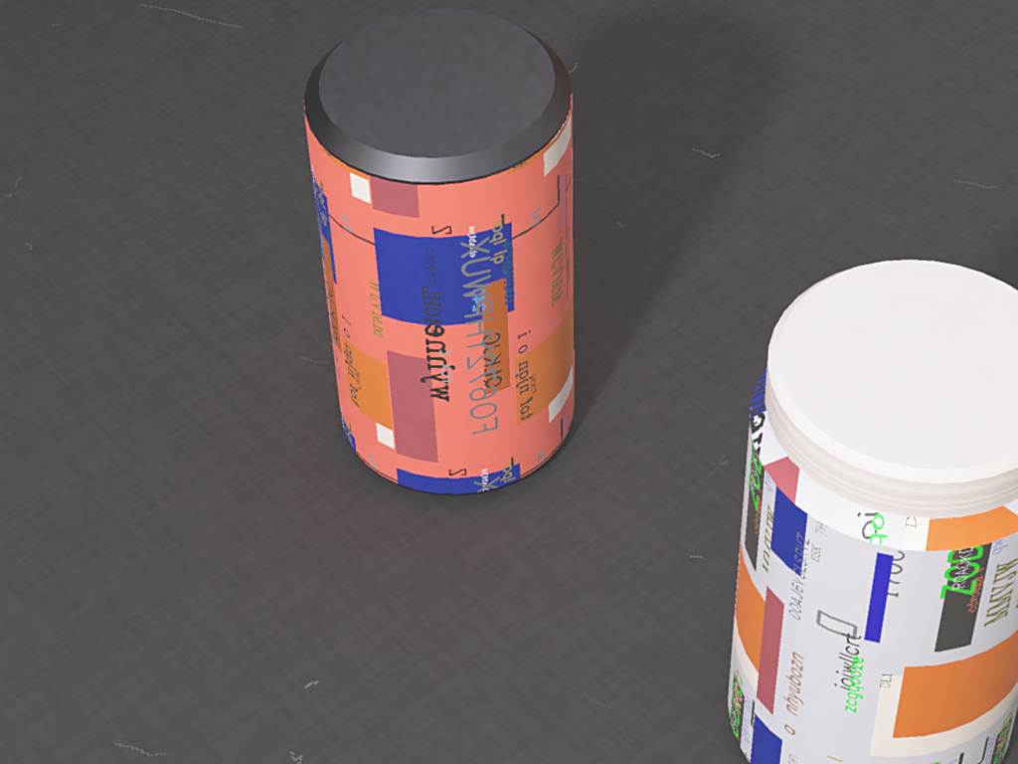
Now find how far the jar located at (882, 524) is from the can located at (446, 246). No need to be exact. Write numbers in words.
one hundred thirty-nine millimetres
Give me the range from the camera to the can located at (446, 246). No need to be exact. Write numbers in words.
five hundred thirty-four millimetres
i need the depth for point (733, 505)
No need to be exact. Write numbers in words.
six hundred two millimetres
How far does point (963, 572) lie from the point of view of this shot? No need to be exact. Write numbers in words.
four hundred fifty-five millimetres
